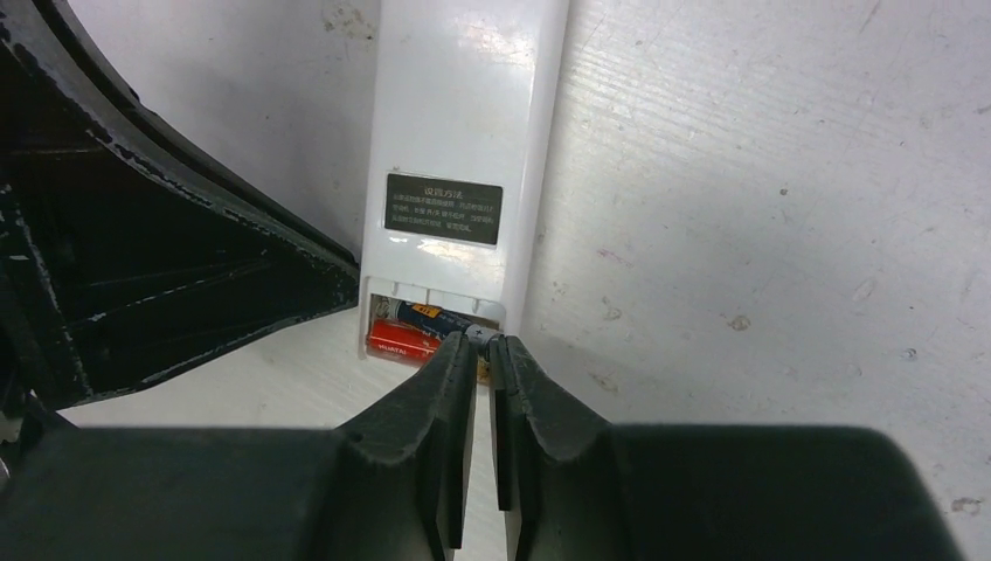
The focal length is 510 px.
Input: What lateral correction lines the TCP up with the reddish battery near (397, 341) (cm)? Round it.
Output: Close to 3 cm left.
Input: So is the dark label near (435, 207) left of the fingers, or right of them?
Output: Left!
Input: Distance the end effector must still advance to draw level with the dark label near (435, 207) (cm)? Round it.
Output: Roughly 3 cm ahead of the tips.
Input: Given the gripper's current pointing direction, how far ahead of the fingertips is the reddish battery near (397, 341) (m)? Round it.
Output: The reddish battery near (397, 341) is 0.01 m ahead.
